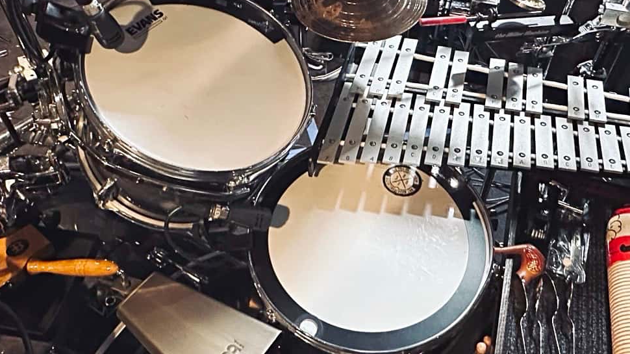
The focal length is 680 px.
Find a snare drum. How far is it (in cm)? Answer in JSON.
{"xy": [188, 101], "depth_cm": 79.9}
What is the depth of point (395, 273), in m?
0.775
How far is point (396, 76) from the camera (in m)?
0.930
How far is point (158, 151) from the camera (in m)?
0.756
